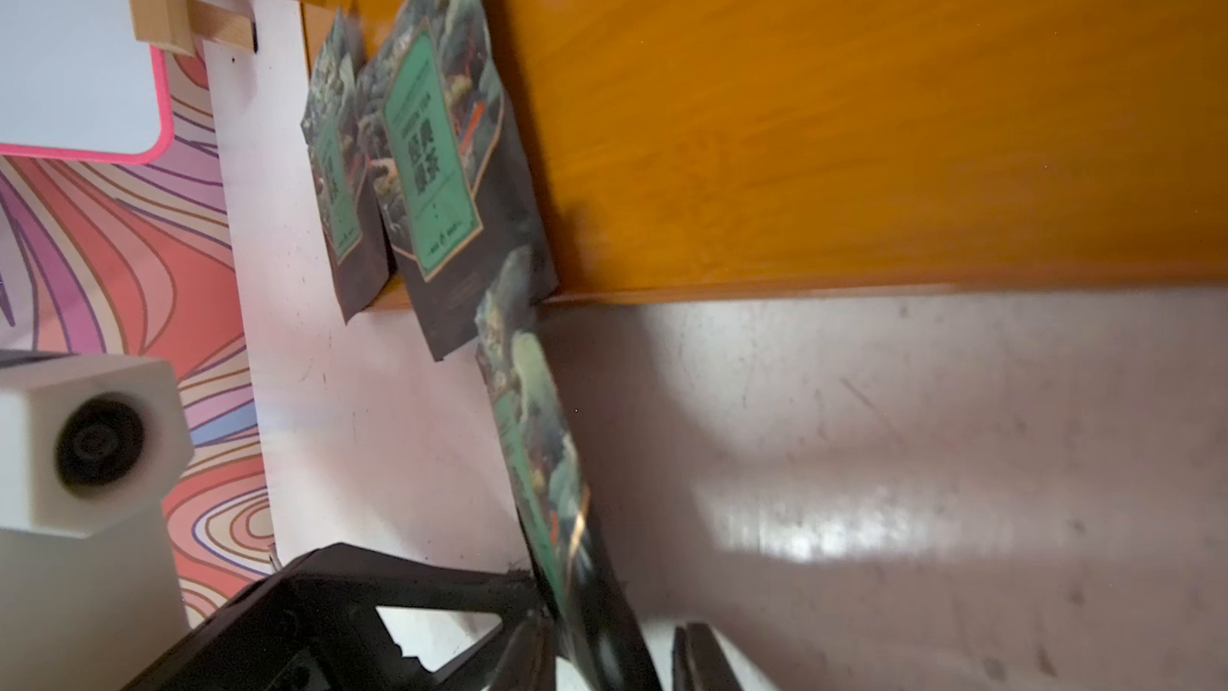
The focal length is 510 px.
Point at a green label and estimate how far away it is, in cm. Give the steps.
Location: (443, 218)
Edge pixels: (403, 62), (451, 256)
Span in the image = sqrt((451 - 403)^2 + (256 - 62)^2) = 200 px
Real span ≈ 5.1 cm
Depth = focal length * real span / span in the image = 510 * 5.1 / 200 = 13.0 cm
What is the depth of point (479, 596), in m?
0.145
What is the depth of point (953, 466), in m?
0.069
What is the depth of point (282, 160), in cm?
32.5
